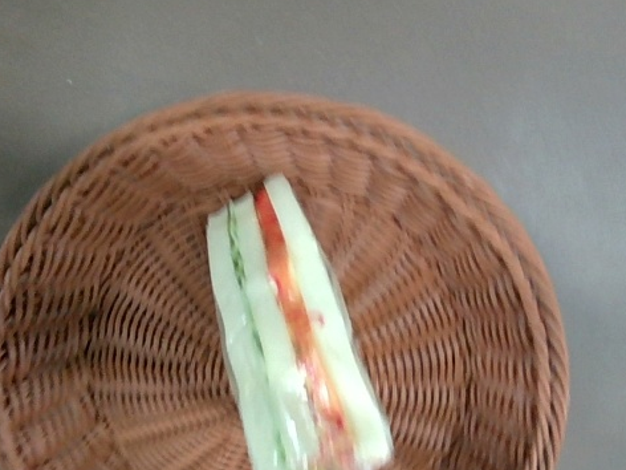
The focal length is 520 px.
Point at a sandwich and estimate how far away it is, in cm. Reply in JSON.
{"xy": [293, 359], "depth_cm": 19.2}
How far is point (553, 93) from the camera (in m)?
0.27
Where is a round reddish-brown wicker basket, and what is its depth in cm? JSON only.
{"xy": [74, 308], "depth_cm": 27.8}
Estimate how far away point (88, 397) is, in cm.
29.9
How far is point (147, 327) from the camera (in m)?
0.29
